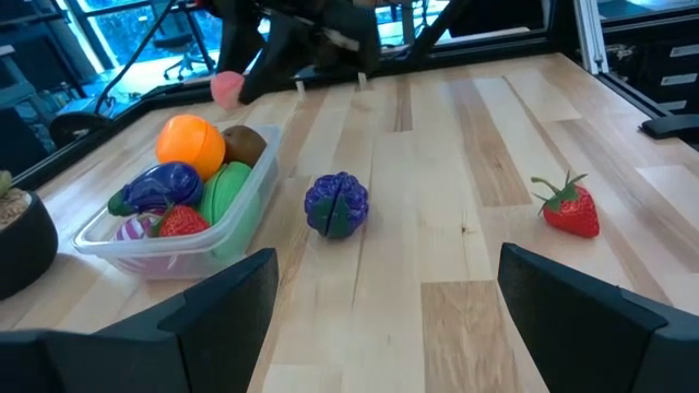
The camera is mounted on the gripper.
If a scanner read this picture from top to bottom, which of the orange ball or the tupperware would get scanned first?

The orange ball

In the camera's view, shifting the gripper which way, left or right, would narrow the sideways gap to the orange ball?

Left

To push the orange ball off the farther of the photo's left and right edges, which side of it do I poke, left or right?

Left

